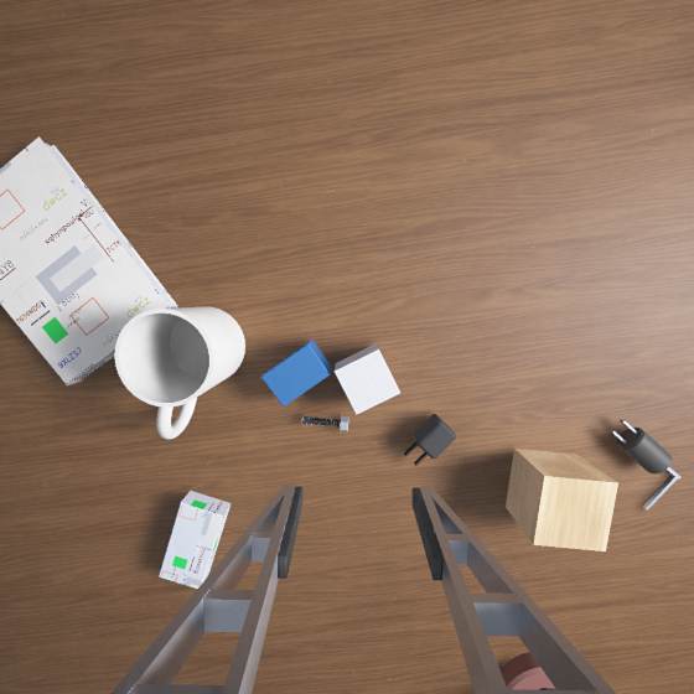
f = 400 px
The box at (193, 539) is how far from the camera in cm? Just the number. 36.0
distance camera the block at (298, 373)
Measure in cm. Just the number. 32.7
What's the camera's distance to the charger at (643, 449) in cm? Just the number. 34.5
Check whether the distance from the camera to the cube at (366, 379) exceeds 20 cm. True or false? true
